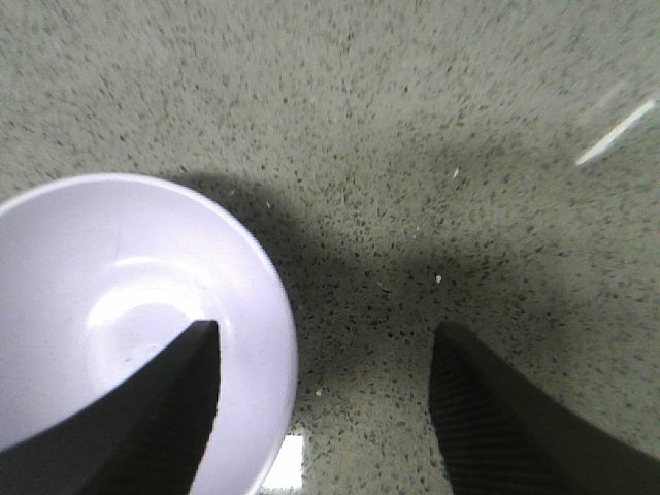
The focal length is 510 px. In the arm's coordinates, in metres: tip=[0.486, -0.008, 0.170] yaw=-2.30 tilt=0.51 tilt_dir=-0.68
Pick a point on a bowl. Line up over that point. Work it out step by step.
Bowl: pixel (108, 255)
Where the gripper would land: (331, 333)
Gap right in the picture: about -0.094 m
Gap up in the picture: about 0.031 m
Picture right, in the arm's axes = (cos(yaw), sin(yaw)) = (cos(-2.30), sin(-2.30)) = (-0.666, -0.746)
Picture up, in the arm's axes = (-sin(yaw), cos(yaw)) = (0.746, -0.666)
Move = gap right * picture right + gap up * picture up = -0.094 * (-0.666, -0.746) + 0.031 * (0.746, -0.666) = (0.086, 0.049) m
New position = tip + move = (0.486, -0.008) + (0.086, 0.049) = (0.572, 0.041) m
Distance to move = sqrt(0.086^2 + 0.049^2) = 0.099 m
Lined up before moving (within 0.02 m)? 0.099 >= 0.02, so no
